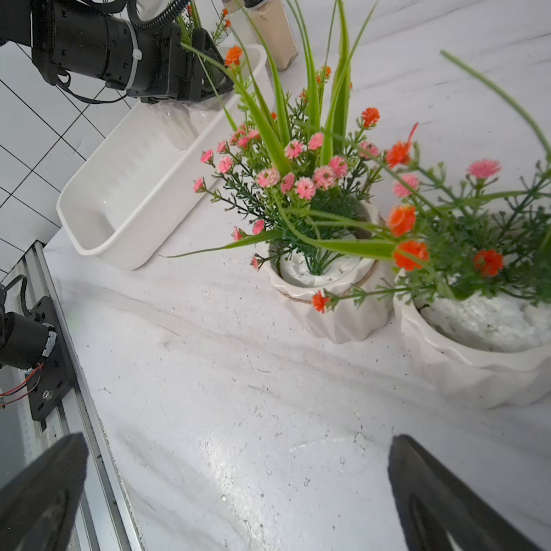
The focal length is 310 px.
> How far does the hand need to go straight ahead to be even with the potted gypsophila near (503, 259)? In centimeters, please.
Something like 5 cm.
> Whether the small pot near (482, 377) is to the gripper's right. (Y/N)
Y
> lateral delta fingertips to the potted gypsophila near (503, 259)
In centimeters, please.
I'd say 10 cm right.
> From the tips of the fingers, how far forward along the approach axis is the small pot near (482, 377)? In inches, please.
The small pot near (482, 377) is 2 in ahead.
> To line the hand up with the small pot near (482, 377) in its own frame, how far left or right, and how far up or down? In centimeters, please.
The gripper should go 12 cm right and 2 cm down.
